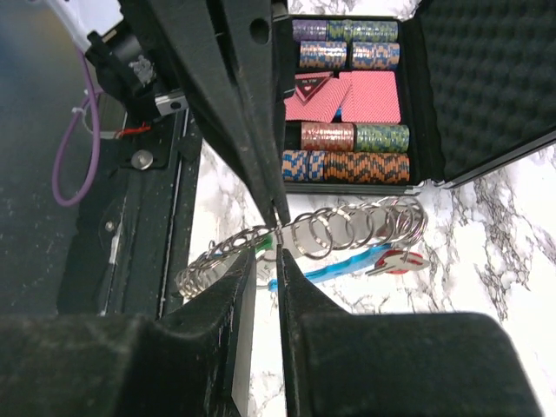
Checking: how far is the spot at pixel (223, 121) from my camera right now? 141 mm
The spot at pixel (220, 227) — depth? 444 mm
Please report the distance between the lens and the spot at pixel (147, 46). 154 mm
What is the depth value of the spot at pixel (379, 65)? 495 mm
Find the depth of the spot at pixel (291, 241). 161 mm
